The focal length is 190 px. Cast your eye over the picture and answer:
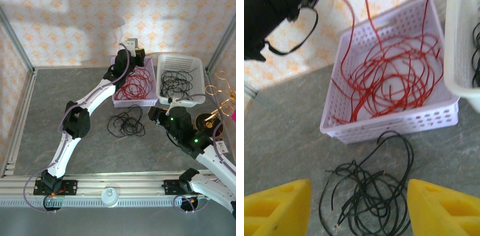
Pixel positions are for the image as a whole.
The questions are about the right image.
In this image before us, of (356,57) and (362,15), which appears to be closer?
(362,15)

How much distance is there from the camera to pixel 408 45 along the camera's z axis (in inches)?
19.95

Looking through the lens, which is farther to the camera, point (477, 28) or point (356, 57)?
point (356, 57)

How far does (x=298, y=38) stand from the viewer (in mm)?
618

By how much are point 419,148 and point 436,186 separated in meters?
0.278

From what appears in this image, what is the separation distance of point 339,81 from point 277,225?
1.438ft

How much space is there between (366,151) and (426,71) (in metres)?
0.223

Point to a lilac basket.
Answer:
(396, 125)

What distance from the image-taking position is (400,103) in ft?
1.353

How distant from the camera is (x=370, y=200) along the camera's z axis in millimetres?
339

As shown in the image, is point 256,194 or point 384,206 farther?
point 384,206

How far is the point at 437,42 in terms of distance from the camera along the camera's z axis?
460 mm

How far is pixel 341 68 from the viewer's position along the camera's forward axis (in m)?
0.501

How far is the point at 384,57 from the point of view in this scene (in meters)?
0.523

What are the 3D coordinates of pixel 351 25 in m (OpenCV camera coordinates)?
(-0.033, -0.273, 0.561)

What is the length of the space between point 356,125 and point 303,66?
0.478m

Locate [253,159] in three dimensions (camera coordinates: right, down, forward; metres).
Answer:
(-0.331, 0.126, 0.576)

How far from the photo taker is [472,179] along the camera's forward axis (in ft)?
0.935
